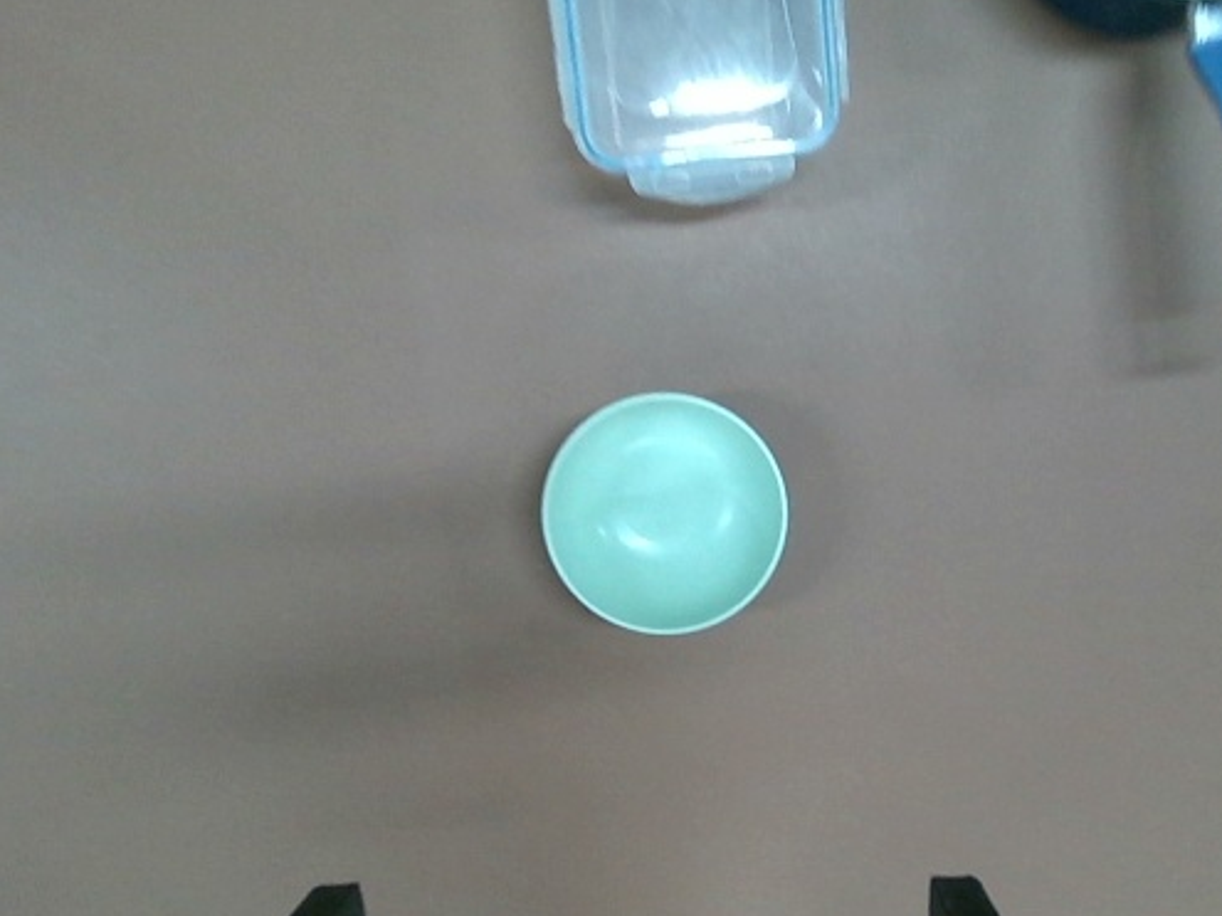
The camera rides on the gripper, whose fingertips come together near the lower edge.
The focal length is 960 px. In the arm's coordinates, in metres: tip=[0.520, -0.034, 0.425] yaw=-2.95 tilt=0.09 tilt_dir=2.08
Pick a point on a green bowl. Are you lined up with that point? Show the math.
Green bowl: pixel (665, 497)
Spot straight below the gripper: (667, 515)
Offset right in the picture ≈ -0.001 m
Offset up in the picture ≈ 0.010 m
Picture right, in the arm's axes = (cos(yaw), sin(yaw)) = (cos(-2.95), sin(-2.95)) = (-0.982, -0.190)
Picture up, in the arm's axes = (-sin(yaw), cos(yaw)) = (0.190, -0.982)
Move = offset right × picture right + offset up × picture up = -0.001 × (-0.982, -0.190) + 0.010 × (0.190, -0.982) = (0.003, -0.010) m
Target = tip + move = (0.520, -0.034) + (0.003, -0.010) = (0.523, -0.044) m
Length of the move = √(0.003² + (-0.010)²) = 0.010 m
Lined up (within 0.02 m)? 0.010 < 0.02, so yes
